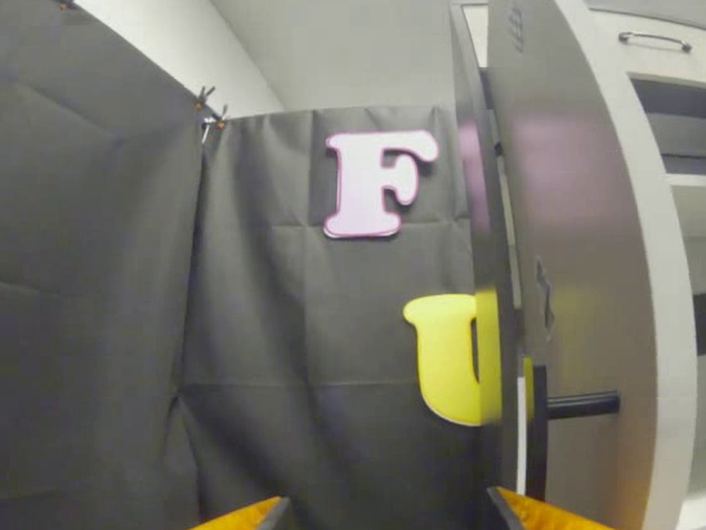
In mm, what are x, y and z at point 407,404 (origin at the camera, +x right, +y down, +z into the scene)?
(118, 350, 858)

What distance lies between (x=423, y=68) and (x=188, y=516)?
3272 mm

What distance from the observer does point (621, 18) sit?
0.425 meters

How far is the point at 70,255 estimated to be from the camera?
26.87 inches

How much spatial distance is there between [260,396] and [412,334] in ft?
1.286

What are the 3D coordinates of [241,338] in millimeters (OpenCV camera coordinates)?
(-272, 197, 954)

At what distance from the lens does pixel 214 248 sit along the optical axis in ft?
3.463

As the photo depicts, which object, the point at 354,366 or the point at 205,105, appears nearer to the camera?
the point at 354,366

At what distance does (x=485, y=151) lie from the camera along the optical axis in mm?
422

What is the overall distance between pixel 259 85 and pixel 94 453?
279.0 cm

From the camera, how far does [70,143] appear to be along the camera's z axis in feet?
2.273

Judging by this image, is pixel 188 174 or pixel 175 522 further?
pixel 188 174

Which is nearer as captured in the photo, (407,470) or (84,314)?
(84,314)

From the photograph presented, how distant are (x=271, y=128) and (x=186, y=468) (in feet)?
3.649

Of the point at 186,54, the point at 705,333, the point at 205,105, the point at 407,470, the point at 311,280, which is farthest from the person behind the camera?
the point at 186,54

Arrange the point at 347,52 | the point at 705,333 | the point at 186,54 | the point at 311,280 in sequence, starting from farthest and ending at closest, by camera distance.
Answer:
the point at 347,52, the point at 186,54, the point at 311,280, the point at 705,333

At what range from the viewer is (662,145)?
0.554 m

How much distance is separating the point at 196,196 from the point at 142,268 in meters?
0.339

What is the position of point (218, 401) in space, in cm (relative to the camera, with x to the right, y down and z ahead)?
(-33.0, 36.4, 90.2)

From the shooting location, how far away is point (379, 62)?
2.755 m

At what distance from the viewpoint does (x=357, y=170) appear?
1110 millimetres

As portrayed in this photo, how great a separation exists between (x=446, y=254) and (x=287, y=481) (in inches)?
28.62

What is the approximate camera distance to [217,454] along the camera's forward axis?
2.819ft
